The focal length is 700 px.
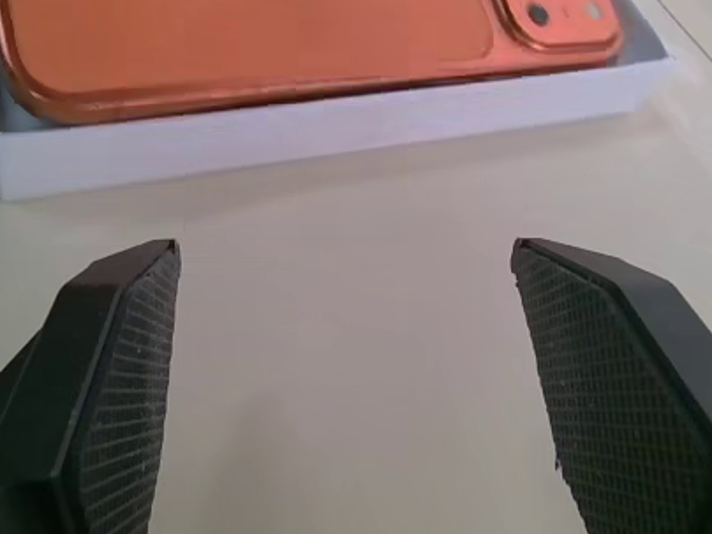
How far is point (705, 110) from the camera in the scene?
0.24m

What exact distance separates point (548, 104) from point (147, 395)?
16.4 centimetres

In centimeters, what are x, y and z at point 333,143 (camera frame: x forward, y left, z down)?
(17.8, 0.6, -3.2)

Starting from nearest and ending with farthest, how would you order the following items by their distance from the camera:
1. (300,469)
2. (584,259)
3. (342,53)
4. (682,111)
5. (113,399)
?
(113,399)
(584,259)
(300,469)
(342,53)
(682,111)

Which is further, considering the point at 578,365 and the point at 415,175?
the point at 415,175

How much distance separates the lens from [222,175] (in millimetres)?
168

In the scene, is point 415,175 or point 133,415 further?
point 415,175

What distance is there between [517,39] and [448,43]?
2.3 cm

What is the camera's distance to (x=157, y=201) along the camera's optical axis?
15.9 cm

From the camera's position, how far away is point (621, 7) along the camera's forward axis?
9.00 inches

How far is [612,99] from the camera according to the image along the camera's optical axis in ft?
0.72

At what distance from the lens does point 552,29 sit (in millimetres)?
193

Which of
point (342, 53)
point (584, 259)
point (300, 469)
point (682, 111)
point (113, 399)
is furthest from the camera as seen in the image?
point (682, 111)

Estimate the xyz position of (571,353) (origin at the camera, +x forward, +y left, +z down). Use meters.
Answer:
(0.087, -0.026, 0.010)

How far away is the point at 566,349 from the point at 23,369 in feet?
0.20

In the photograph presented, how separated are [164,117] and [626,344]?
4.03 inches

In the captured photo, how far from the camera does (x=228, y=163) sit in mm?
165

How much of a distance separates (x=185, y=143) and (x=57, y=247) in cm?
3.6

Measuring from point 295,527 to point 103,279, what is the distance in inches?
2.29

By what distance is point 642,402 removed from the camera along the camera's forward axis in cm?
7.1

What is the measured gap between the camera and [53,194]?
0.492 ft

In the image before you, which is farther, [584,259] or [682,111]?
[682,111]

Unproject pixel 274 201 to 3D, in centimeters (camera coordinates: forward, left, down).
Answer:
(16.9, 2.0, -1.6)
